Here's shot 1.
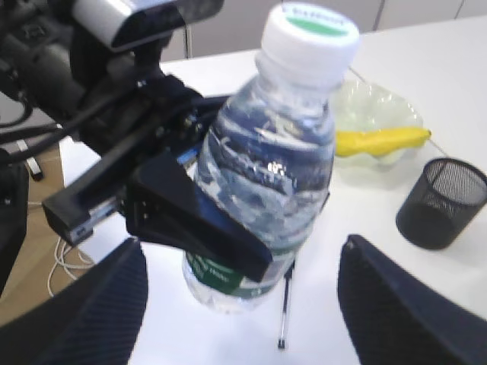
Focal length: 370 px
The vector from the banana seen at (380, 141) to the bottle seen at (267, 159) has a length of 0.460 meters.
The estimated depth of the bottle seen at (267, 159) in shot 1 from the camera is 0.187 meters.
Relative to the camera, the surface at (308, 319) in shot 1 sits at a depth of 0.436 meters.
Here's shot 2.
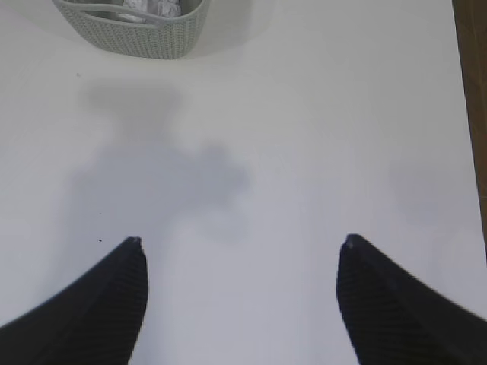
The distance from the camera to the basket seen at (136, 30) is 0.355 meters.
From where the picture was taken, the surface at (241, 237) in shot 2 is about 0.384 meters away.
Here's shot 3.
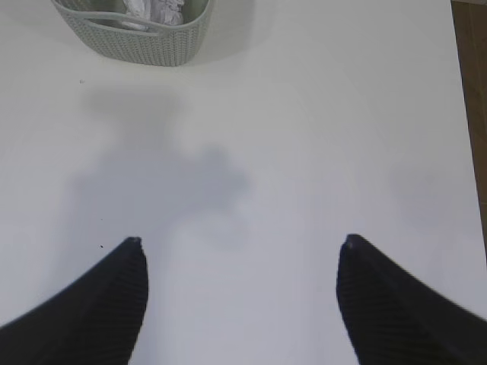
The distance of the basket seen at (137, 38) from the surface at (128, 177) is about 0.137 meters.
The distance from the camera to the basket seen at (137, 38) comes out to 0.357 meters.
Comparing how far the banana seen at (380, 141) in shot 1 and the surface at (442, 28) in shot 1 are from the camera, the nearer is the banana seen at (380, 141) in shot 1.
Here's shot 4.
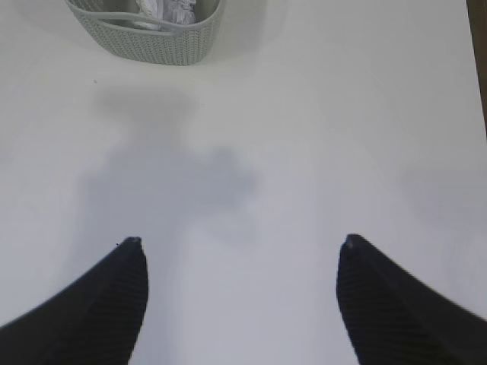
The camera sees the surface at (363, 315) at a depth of 0.099 meters.
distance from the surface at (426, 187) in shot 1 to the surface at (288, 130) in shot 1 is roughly 0.348 meters
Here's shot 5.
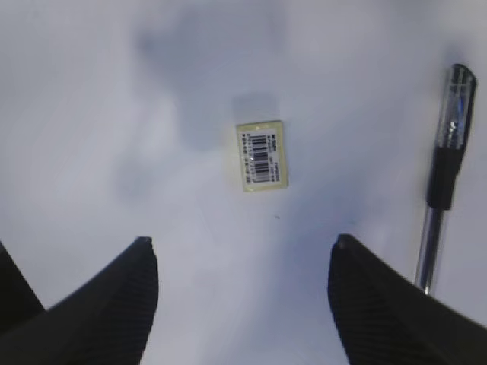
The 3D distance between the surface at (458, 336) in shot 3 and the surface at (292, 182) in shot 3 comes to 0.340 meters.
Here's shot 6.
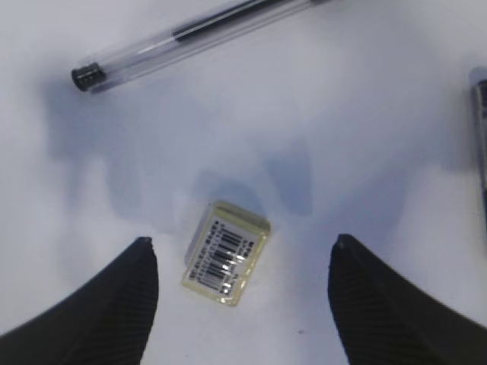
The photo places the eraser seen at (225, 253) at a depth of 0.129 meters.
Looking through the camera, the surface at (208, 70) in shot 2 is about 0.431 meters away.
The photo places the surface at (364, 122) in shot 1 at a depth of 0.707 meters.
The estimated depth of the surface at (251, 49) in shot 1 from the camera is 1.581 meters.
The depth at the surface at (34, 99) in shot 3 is 0.398 meters.
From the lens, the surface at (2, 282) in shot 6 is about 0.156 meters away.
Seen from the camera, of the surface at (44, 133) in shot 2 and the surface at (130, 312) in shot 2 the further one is the surface at (44, 133) in shot 2.
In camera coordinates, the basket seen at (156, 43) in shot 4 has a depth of 0.368 meters.
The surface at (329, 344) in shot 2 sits 0.366 meters from the camera.
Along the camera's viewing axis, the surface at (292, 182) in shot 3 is 0.405 meters out.
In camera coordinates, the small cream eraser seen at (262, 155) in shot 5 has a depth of 0.191 meters.
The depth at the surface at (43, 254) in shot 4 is 0.360 meters.
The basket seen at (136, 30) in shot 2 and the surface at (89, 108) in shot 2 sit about 0.104 meters from each other.
